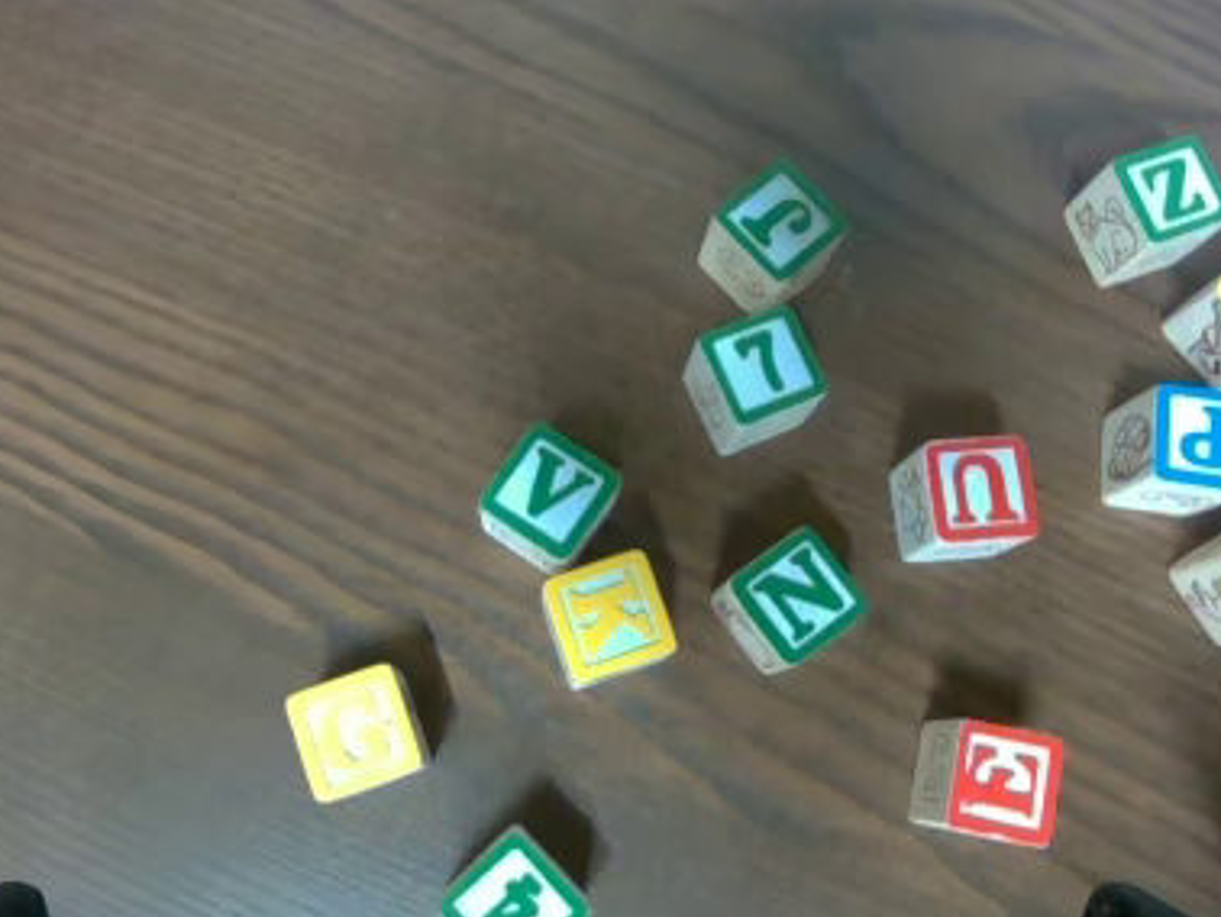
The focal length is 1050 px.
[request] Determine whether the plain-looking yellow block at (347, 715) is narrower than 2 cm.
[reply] No.
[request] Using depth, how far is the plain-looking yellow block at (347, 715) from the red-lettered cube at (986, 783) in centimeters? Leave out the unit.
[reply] 17.3
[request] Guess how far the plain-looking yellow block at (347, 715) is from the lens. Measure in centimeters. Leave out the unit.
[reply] 28.2
